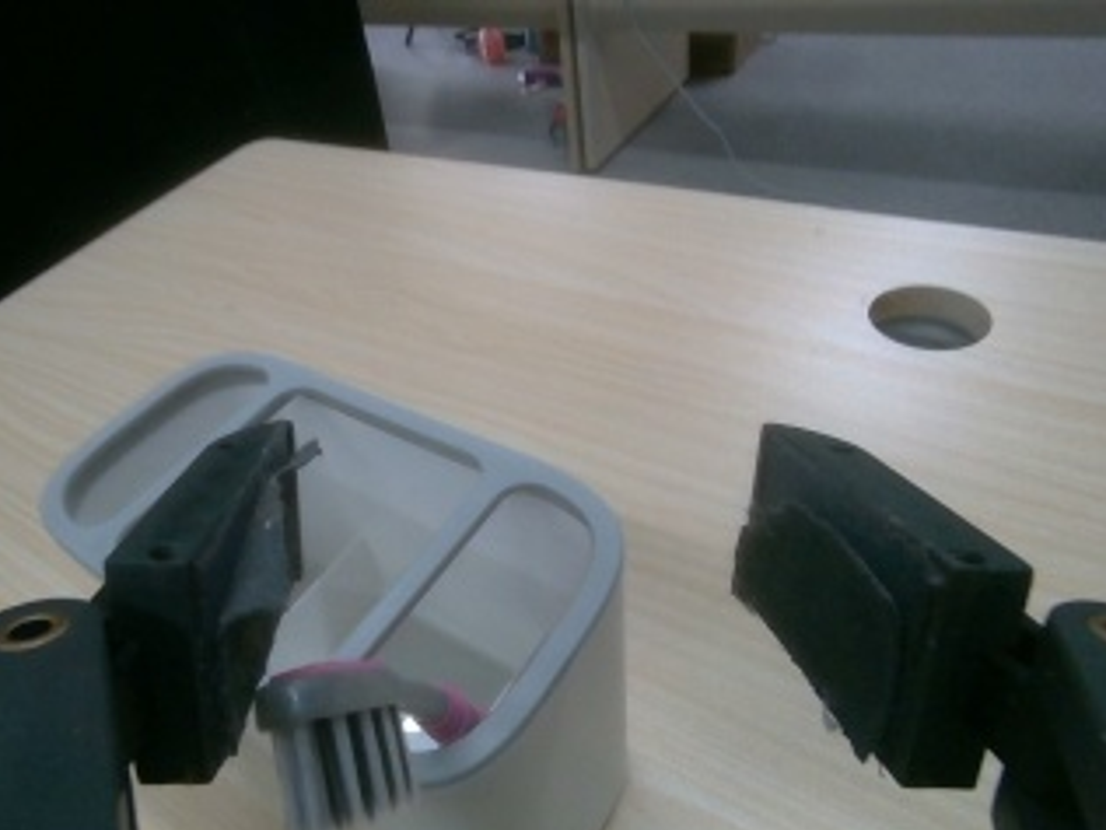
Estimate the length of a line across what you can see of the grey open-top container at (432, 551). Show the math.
True size ≈ 17.7 cm
Opposite edges: (175, 376), (619, 793)
Apparent size = √((619 − 175)² + (793 − 376)²) = 609 px
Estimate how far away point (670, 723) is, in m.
0.240
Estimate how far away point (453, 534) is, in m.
0.167
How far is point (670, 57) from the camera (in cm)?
188.7
